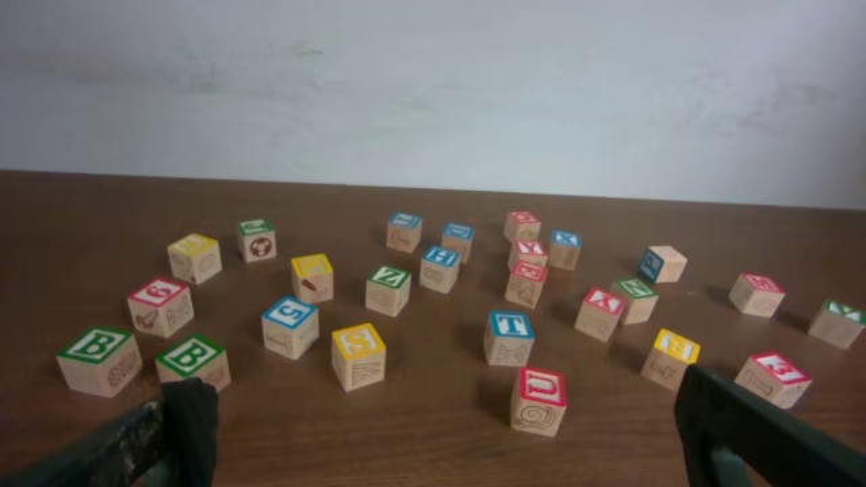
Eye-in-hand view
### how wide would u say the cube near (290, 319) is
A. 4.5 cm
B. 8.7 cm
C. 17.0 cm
A. 4.5 cm

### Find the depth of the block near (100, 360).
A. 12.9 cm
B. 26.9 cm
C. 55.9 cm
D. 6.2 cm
B. 26.9 cm

